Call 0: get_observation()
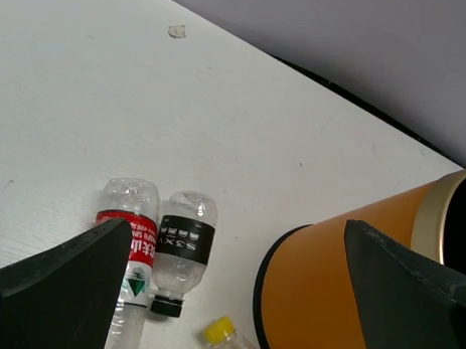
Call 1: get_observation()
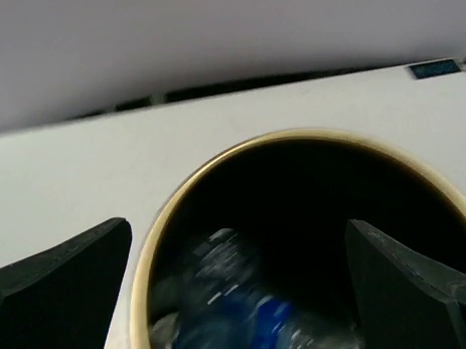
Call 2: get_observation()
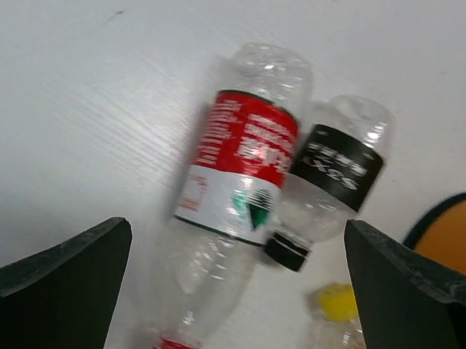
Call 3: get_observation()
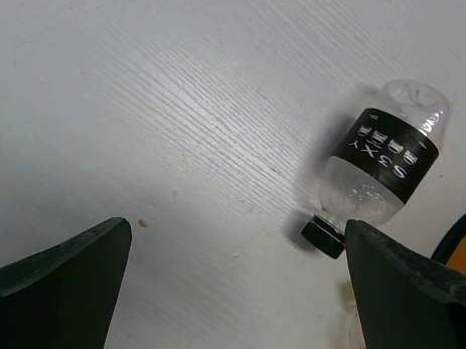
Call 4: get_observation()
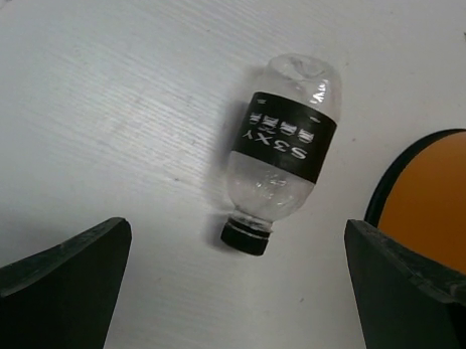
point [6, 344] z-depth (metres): 0.08
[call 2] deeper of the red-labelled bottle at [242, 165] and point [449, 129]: point [449, 129]
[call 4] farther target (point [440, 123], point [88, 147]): point [440, 123]
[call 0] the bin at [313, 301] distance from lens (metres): 0.39
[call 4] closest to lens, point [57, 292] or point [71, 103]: point [57, 292]
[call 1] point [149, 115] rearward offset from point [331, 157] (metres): 0.30
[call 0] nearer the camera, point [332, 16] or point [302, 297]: point [302, 297]
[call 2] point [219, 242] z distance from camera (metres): 0.24
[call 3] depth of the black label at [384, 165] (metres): 0.25
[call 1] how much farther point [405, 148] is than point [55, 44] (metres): 0.10
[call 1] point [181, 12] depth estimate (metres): 0.51
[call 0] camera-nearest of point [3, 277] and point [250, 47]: point [3, 277]
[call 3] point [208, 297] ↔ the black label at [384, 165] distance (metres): 0.15
